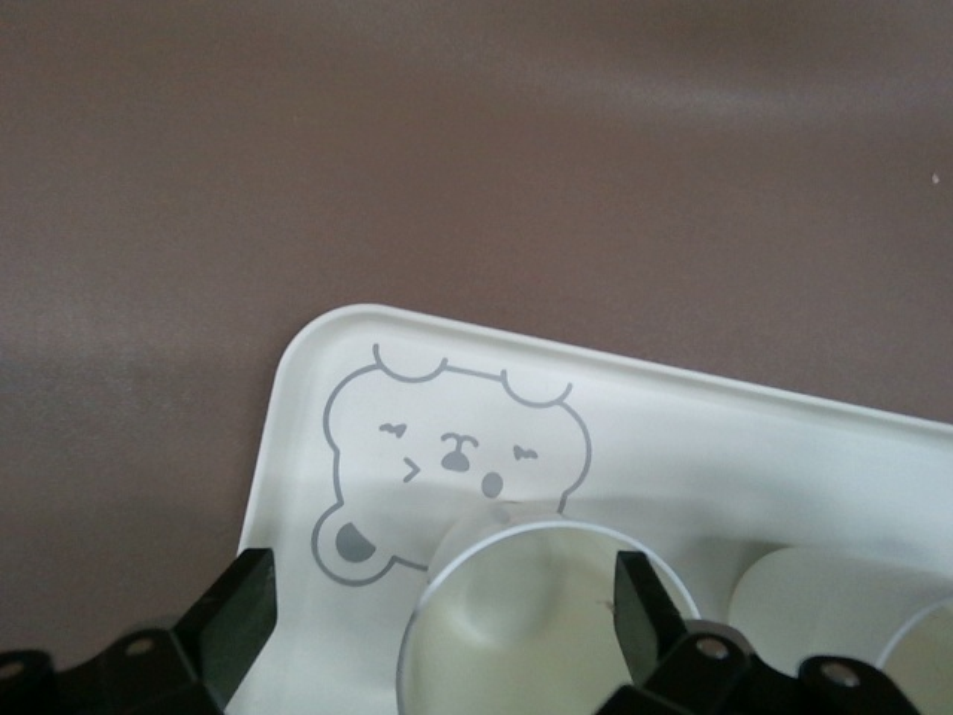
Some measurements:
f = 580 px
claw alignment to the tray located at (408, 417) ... Left: 17 mm, up: 37 mm.
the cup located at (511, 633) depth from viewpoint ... 217 mm.
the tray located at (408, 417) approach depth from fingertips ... 59 mm.
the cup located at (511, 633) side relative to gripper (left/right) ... Right.
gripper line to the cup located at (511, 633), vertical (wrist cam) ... Down: 44 mm.
